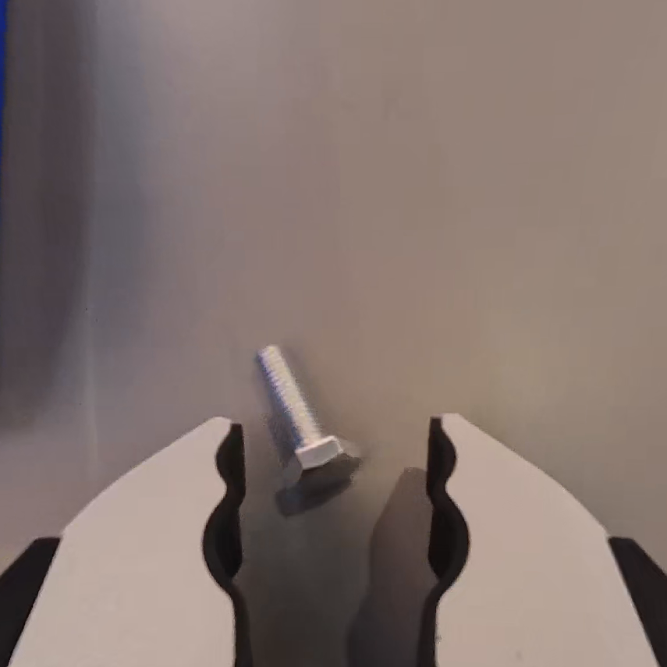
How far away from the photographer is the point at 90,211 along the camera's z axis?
0.623 ft

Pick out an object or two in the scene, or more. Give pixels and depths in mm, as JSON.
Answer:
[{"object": "bolt", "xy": [300, 427], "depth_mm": 152}, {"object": "grey table", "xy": [647, 206], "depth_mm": 190}]

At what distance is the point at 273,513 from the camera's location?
148 millimetres

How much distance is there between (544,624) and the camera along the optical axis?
2.82 inches

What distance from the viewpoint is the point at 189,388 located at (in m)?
0.16

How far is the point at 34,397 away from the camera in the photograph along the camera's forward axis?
0.534ft

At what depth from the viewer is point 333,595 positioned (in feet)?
0.45
